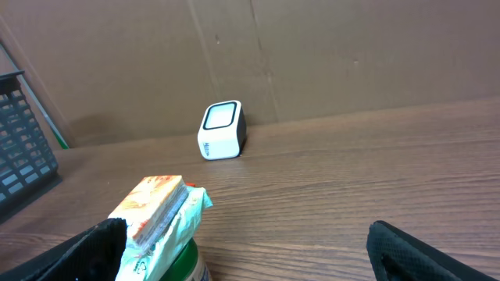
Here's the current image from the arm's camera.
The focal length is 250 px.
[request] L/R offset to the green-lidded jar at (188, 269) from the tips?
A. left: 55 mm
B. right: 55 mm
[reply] A
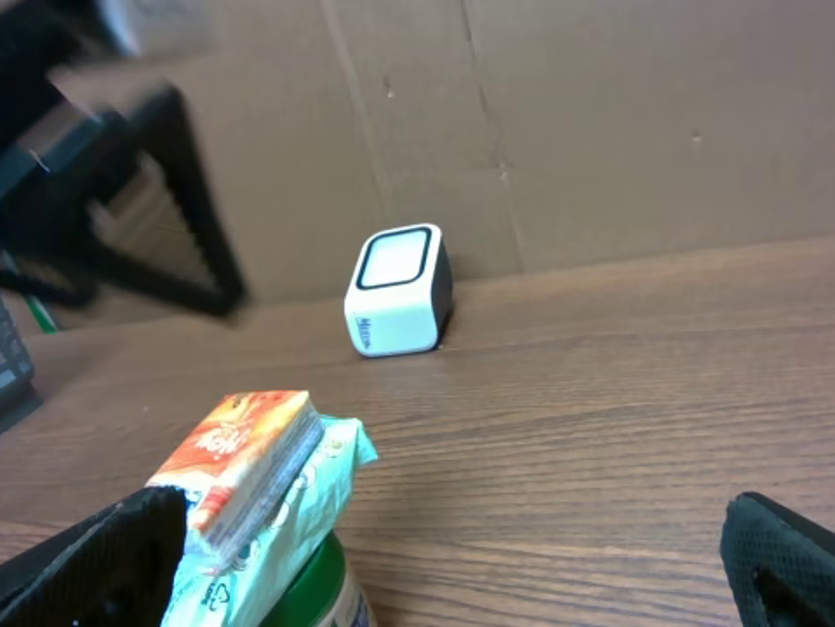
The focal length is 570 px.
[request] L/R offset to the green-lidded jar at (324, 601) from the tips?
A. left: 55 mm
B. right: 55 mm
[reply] A
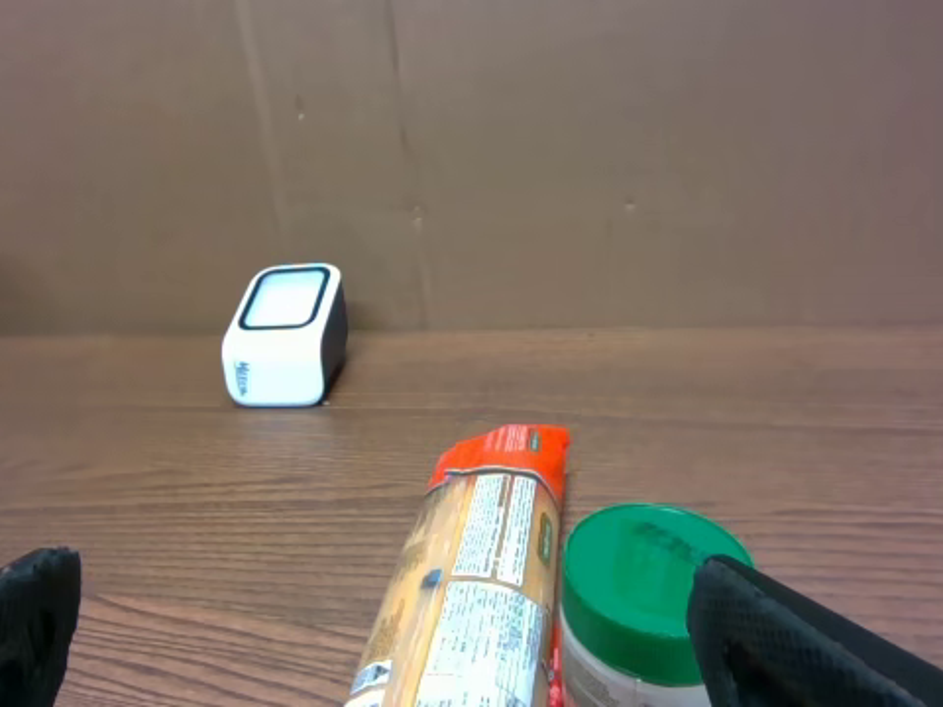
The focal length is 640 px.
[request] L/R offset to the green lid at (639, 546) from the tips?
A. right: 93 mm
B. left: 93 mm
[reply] A
